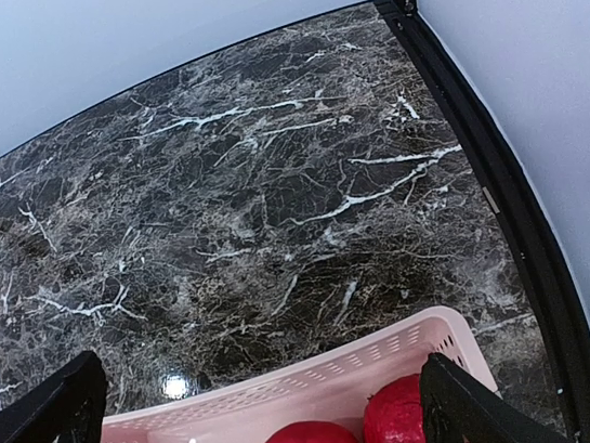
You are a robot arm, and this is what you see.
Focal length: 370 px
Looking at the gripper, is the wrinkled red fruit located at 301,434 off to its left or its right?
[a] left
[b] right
b
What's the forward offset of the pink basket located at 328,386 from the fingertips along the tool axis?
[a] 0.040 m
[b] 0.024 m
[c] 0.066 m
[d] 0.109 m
d
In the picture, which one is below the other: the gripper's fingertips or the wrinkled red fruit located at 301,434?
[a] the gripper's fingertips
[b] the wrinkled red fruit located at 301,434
b
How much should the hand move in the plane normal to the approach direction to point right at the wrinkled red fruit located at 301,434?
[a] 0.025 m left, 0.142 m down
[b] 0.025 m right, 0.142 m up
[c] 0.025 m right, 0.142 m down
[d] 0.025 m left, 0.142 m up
c
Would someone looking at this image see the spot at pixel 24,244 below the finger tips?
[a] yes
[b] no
b
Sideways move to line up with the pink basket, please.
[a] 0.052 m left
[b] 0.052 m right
b
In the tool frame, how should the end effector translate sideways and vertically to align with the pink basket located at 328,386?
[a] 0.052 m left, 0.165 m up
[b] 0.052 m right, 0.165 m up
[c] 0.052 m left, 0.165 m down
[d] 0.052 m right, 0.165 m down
d
